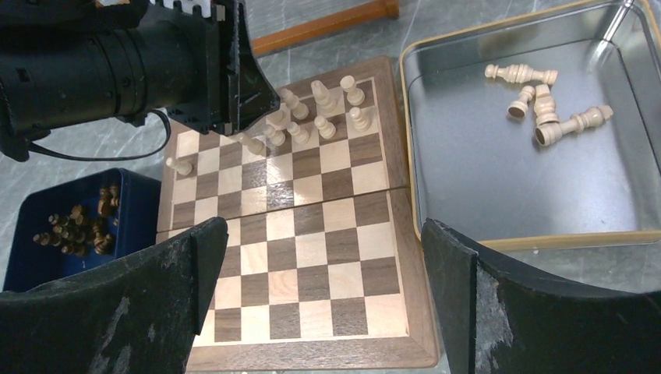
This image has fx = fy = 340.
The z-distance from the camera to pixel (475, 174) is 11.9 inches.
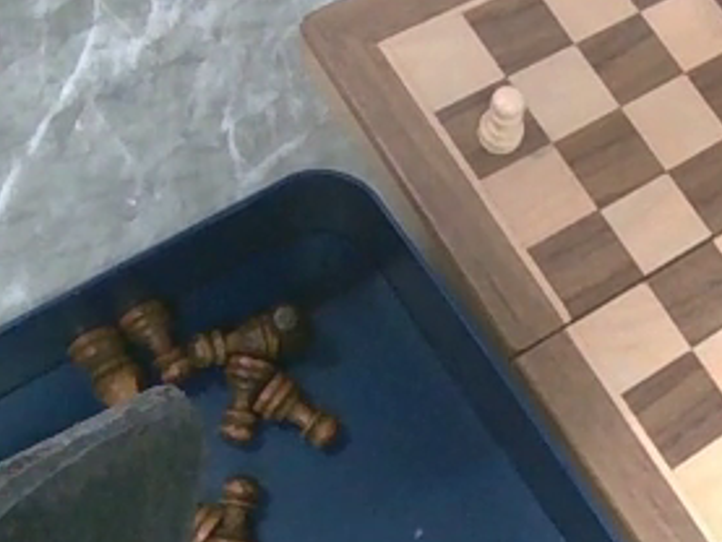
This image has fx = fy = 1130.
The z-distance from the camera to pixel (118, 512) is 5.1 inches.
